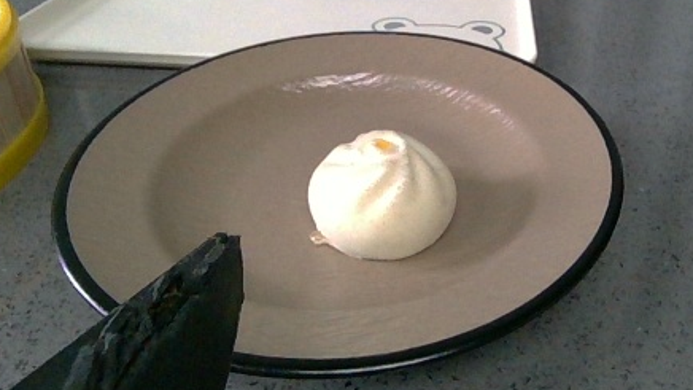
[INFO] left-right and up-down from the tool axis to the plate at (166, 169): 125 mm left, then 89 mm down.
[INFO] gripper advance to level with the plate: 148 mm.
